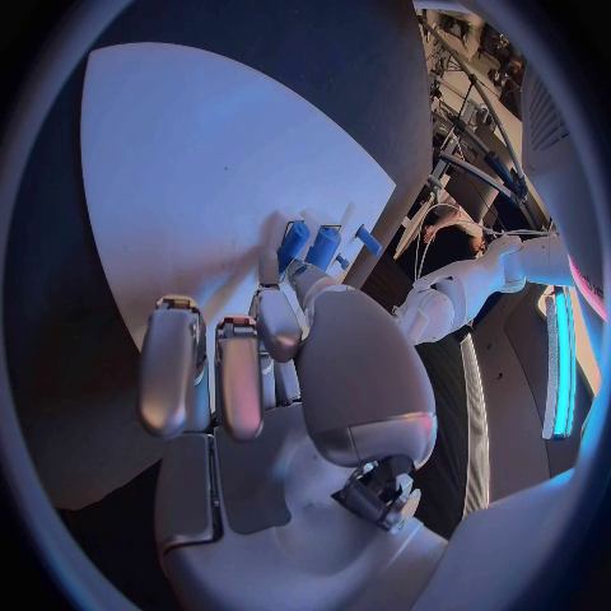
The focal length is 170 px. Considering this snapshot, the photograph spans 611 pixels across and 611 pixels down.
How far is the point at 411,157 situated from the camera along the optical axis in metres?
0.250

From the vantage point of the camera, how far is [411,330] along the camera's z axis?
0.284 m

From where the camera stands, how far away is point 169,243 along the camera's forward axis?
7.4 cm

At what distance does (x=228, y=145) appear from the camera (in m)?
0.066

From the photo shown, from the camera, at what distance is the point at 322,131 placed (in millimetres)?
98

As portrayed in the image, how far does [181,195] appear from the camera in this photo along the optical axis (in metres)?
0.064

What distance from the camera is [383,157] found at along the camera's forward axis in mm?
178

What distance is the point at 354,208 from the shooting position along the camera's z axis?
0.202 m

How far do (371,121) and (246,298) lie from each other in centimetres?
18.7

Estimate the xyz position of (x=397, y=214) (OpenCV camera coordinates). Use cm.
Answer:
(28.9, -21.4, 43.6)

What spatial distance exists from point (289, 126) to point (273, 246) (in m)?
0.072

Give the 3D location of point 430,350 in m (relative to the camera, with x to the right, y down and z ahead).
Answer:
(1.564, 0.445, 1.684)

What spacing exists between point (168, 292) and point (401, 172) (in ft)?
1.243

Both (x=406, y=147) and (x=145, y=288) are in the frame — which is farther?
(x=406, y=147)

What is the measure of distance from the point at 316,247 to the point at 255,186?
0.239 ft

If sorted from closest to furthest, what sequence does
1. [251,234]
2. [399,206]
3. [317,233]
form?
[251,234] < [317,233] < [399,206]

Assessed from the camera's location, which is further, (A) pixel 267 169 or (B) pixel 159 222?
(A) pixel 267 169
